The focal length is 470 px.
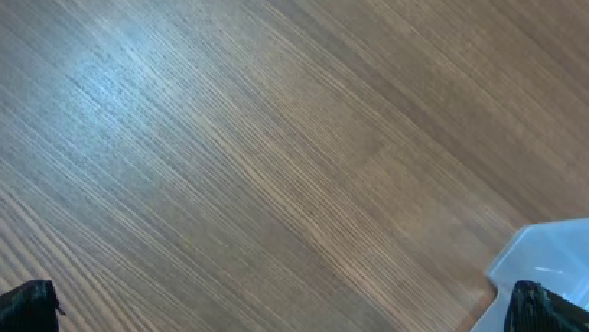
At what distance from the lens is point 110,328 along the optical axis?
0.331 metres

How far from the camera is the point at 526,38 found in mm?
428

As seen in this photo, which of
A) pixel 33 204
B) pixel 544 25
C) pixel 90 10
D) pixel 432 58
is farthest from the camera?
pixel 544 25

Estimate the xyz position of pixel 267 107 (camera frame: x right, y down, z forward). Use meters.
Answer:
(-0.021, -0.047, 0.371)

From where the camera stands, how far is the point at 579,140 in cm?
42.6

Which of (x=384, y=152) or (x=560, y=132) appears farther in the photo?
(x=560, y=132)

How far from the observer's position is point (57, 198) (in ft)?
1.091

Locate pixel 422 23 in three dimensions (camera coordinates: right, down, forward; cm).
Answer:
(11.3, -12.5, 40.8)

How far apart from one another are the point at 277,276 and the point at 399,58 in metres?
0.207

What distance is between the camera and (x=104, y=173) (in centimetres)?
34.1

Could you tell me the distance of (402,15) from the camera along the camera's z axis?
405 mm

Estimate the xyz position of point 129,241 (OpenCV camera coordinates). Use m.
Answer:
(-0.120, 0.054, 0.340)

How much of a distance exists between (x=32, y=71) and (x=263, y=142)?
0.589 ft

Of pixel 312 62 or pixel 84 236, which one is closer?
pixel 84 236

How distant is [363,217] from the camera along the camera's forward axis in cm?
37.7

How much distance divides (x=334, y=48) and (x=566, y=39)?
22.9 centimetres

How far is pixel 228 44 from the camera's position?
37.1 centimetres

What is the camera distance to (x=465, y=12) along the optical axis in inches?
16.46

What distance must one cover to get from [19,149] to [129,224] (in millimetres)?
95

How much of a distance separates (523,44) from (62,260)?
42.5 centimetres

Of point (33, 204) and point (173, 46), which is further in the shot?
point (173, 46)

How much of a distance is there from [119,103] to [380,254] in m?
0.234

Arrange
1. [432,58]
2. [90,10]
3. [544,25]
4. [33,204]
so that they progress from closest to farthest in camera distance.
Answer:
1. [33,204]
2. [90,10]
3. [432,58]
4. [544,25]
